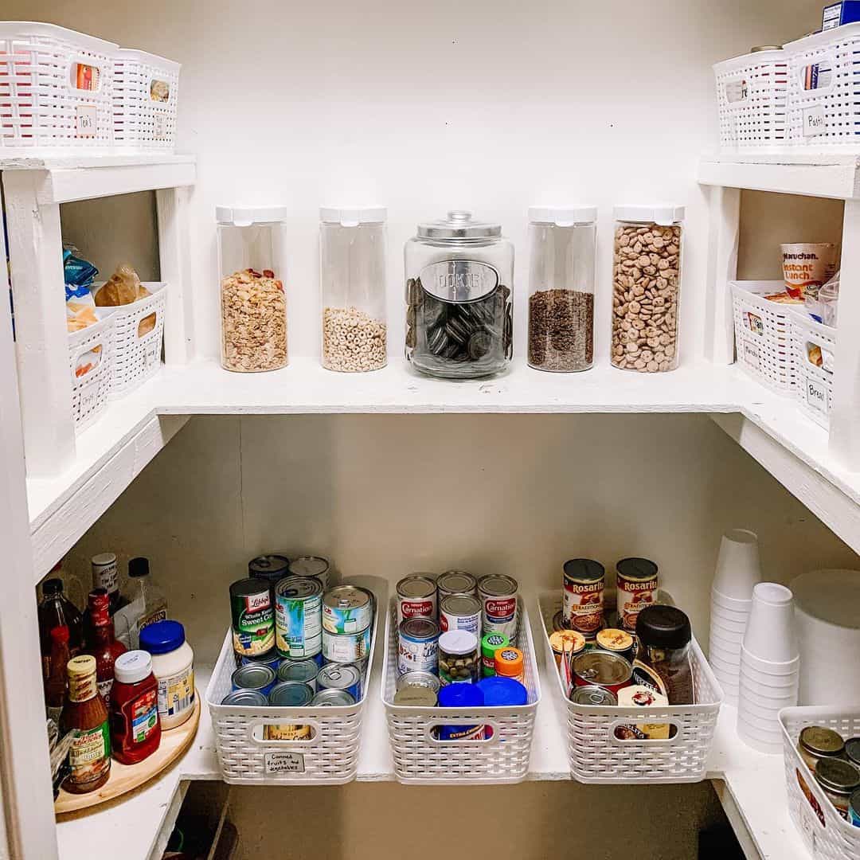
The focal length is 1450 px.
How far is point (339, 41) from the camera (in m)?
2.386
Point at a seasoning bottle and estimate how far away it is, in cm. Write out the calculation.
Position in the image: (86, 729)
Edges: (83, 654), (89, 791)
Apparent span = √((89 − 83)² + (791 − 654)²) = 137 px
Physical span ≈ 20.3 cm
Distance from the camera = focal length × physical span / apparent span = 1450 × 20.3 / 137 = 214.9 cm
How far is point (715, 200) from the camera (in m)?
2.426
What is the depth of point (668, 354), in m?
2.396
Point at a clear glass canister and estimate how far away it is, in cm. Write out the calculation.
Position in the image: (459, 297)
Edges: (457, 211), (460, 377)
Apparent span = √((460 − 457)² + (377 − 211)²) = 166 px
Physical span ≈ 26.8 cm
Distance from the camera = focal length × physical span / apparent span = 1450 × 26.8 / 166 = 234.1 cm
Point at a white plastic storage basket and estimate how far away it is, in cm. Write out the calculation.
Position in the image: (636, 755)
Edges: (556, 691), (707, 756)
Apparent span = √((707 − 556)² + (756 − 691)²) = 164 px
Physical span ≈ 25.5 cm
Distance from the camera = focal length × physical span / apparent span = 1450 × 25.5 / 164 = 225.5 cm
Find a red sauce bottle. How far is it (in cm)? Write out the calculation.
Position in the image: (134, 709)
Edges: (134, 651), (134, 764)
Apparent span = 764 − 651 = 113 px
Physical span ≈ 17.4 cm
Distance from the camera = focal length × physical span / apparent span = 1450 × 17.4 / 113 = 223.3 cm
